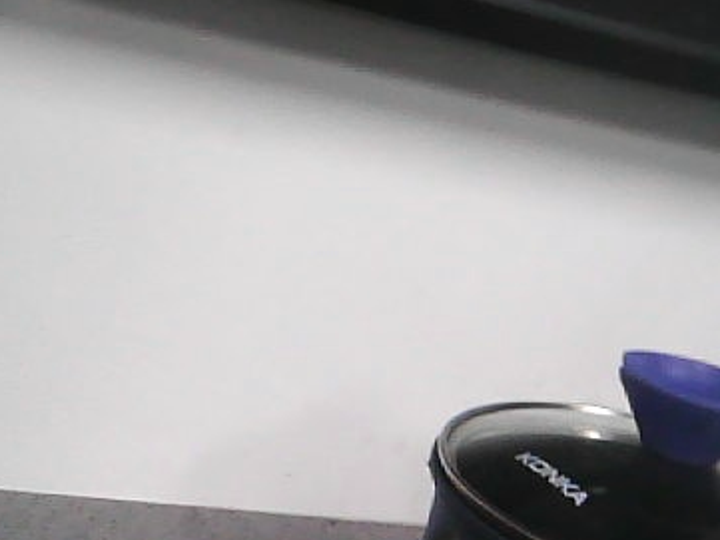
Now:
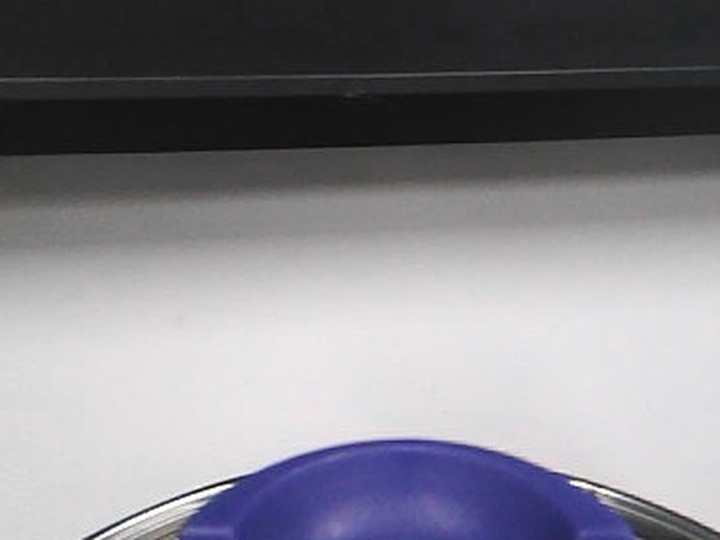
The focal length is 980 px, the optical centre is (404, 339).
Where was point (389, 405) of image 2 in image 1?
[372, 236]
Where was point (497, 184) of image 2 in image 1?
[479, 94]
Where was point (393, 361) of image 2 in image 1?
[382, 204]
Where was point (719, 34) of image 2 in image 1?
[641, 12]
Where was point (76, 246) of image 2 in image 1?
[187, 61]
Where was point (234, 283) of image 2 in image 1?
[286, 117]
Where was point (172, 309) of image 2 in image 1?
[239, 124]
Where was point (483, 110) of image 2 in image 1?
[486, 16]
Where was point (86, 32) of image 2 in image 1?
out of view
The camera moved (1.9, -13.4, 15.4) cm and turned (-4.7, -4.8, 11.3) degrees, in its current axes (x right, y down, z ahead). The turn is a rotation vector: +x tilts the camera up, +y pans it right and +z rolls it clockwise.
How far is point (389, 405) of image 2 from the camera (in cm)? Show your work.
Same point in image 1: (372, 236)
Lens distortion: small
Corrected for the turn = (372, 236) rotated by (4.7, 4.8, -11.3) degrees = (426, 155)
Parallax in y = 155 − 405 = -250 px
Pixels from centre = 155 − 339 = -184 px
Depth = (focal length × move down − pixels from centre × move ahead) ÷ parallax = (980 × (-13.4) − (-184) × 15.4) ÷ (-250) = (-13132 − (-2833.6)) ÷ (-250) = -10298.4 ÷ (-250) = 41.2 cm
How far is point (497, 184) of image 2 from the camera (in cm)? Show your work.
Same point in image 1: (479, 94)
Lens distortion: small
Corrected for the turn = (479, 94) rotated by (4.7, 4.8, -11.3) degrees = (505, -14)
Parallax in y = -14 − 184 = -198 px
Pixels from centre = -14 − 339 = -353 px
Depth = (focal length × move down − pixels from centre × move ahead) ÷ parallax = (980 × (-13.4) − (-353) × 15.4) ÷ (-198) = (-13132 − (-5436.2)) ÷ (-198) = -7695.8 ÷ (-198) = 38.9 cm
